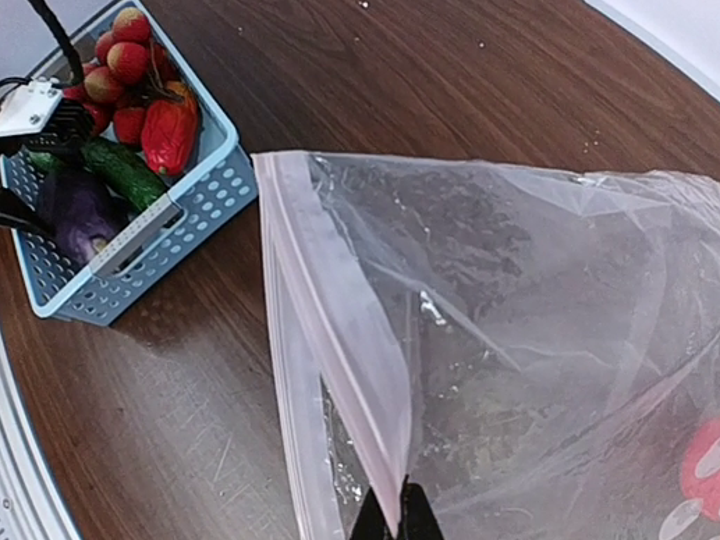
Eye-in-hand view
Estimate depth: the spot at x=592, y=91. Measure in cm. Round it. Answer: 36 cm
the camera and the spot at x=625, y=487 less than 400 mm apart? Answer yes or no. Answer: yes
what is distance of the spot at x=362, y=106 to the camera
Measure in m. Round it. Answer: 0.40 m
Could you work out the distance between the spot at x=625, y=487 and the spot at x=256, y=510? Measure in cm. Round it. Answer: 26 cm
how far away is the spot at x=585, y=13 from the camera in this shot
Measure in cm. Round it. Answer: 39 cm
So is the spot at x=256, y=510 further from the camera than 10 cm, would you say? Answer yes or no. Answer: yes
